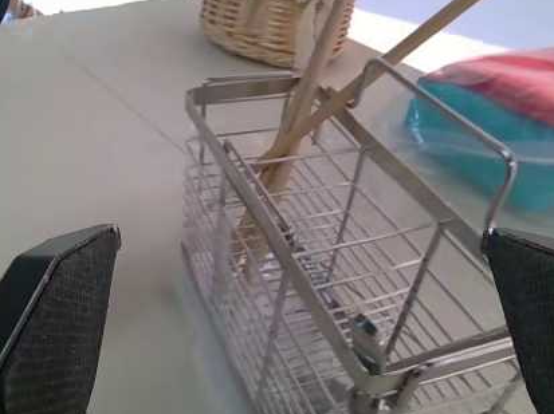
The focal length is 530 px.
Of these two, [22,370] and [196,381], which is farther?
[196,381]

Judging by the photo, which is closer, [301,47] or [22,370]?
[22,370]

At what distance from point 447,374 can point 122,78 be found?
0.51m

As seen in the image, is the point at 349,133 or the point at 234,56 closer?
the point at 349,133

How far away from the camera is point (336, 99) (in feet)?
0.90

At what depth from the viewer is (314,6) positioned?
0.61m

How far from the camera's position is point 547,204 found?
0.48 metres

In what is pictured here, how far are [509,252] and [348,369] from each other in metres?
0.08

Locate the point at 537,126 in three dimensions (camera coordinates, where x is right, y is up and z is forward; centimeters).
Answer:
(21.8, 6.8, 47.0)

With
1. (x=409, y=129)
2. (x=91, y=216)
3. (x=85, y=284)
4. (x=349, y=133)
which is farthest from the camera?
(x=409, y=129)

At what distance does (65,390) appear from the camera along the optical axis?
0.07m

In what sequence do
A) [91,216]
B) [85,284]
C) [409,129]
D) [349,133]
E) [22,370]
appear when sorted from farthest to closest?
[409,129] → [91,216] → [349,133] → [85,284] → [22,370]

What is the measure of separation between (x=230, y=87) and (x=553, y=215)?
337 millimetres

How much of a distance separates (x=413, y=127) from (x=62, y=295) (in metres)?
0.52

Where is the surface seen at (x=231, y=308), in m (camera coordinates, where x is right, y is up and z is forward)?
(-0.027, -0.059, 0.307)

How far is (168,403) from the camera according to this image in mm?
284

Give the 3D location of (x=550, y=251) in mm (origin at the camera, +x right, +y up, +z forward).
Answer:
(43, -7, 88)

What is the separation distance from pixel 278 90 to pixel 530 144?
0.26 m

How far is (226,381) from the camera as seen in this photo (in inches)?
11.88

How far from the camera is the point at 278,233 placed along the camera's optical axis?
0.20m

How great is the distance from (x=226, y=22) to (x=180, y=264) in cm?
39.2

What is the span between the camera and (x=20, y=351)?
59mm

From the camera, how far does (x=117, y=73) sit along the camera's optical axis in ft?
1.94
